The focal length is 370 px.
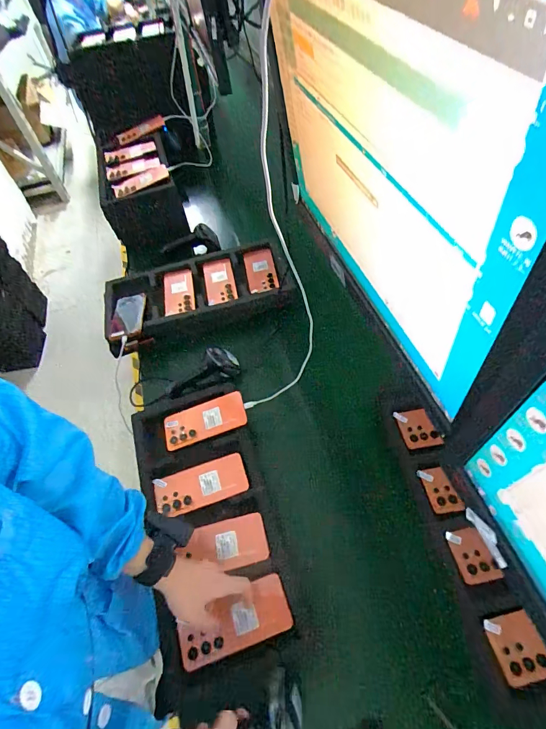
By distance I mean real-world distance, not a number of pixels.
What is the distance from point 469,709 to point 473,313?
2.069 ft

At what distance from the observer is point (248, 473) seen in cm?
70.7

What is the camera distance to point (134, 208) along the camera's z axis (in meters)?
1.132

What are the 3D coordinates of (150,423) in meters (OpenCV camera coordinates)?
(-0.262, 0.127, 0.784)

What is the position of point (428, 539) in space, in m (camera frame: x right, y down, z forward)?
(0.265, 0.299, 0.625)

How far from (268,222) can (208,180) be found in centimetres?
25.0

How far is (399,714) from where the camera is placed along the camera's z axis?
532 mm

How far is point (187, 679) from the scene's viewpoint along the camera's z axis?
53.1 centimetres

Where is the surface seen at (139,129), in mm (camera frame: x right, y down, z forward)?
(-483, -852, 1330)

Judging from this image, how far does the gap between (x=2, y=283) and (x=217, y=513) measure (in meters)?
1.855

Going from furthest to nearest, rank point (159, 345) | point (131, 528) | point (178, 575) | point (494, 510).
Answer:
point (159, 345)
point (178, 575)
point (131, 528)
point (494, 510)

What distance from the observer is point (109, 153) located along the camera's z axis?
1.284m

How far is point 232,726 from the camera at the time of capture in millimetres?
429

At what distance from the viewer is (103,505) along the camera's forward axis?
0.436m

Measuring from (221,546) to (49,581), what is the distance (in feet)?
1.111

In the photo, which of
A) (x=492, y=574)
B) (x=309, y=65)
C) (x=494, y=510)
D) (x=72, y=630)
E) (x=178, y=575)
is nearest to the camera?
(x=494, y=510)

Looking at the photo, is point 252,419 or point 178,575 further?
point 252,419

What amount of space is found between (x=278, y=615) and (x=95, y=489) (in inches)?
13.91

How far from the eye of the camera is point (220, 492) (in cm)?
68.4

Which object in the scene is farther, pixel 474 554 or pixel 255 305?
pixel 255 305

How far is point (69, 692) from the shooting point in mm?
325

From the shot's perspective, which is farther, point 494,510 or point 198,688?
point 198,688

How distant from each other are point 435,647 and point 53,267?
268.6cm
